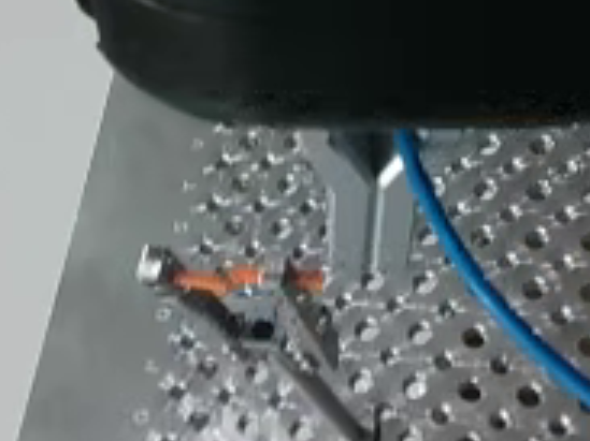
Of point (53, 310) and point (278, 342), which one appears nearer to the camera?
point (278, 342)

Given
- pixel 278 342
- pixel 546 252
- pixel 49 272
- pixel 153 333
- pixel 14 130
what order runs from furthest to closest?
pixel 14 130 > pixel 49 272 > pixel 153 333 > pixel 546 252 > pixel 278 342

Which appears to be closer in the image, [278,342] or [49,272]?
[278,342]

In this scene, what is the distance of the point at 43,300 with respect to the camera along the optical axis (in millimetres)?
413

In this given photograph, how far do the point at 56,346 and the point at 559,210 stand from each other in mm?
205

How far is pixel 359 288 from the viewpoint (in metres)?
0.376

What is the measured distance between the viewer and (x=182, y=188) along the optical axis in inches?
16.35

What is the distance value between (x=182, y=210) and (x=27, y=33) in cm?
14.0

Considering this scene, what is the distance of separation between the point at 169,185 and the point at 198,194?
0.048ft

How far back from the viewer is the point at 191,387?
14.82 inches

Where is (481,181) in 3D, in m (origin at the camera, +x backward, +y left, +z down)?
(-0.383, -0.073, -0.015)

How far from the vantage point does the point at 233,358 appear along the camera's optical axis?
0.379 m

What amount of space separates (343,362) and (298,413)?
0.082ft

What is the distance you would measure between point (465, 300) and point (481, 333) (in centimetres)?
1.3

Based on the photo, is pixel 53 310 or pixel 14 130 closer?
pixel 53 310

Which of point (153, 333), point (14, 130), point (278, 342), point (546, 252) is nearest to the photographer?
point (278, 342)

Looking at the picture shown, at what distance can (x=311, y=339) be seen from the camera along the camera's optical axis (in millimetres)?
238

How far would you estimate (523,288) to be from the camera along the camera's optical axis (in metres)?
0.362

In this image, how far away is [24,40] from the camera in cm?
47.8

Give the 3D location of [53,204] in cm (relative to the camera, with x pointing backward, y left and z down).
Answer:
(-43.3, 10.7, -0.7)

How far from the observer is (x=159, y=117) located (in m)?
0.433

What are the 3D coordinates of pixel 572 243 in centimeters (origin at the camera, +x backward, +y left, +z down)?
(-36.2, -10.2, 0.8)

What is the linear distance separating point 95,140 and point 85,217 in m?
0.041
